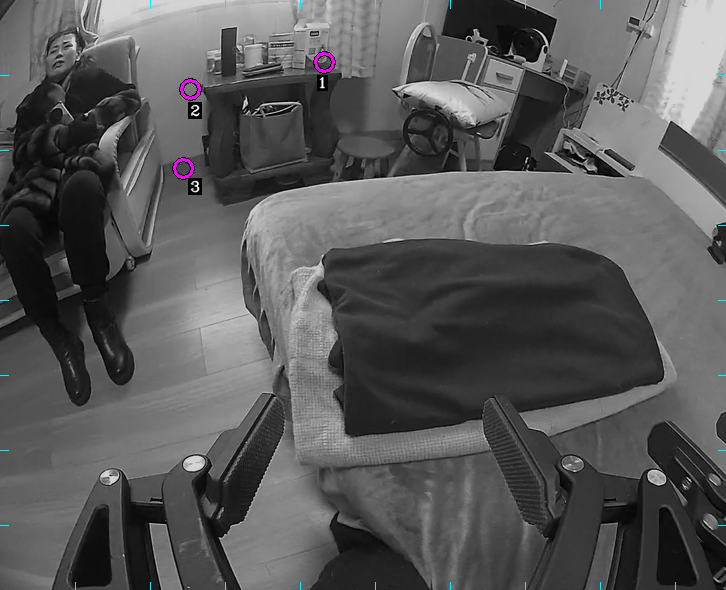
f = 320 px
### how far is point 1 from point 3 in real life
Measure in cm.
89.6 cm

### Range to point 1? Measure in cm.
108.4 cm

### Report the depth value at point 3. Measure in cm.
141.6 cm

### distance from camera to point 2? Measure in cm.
114.6 cm

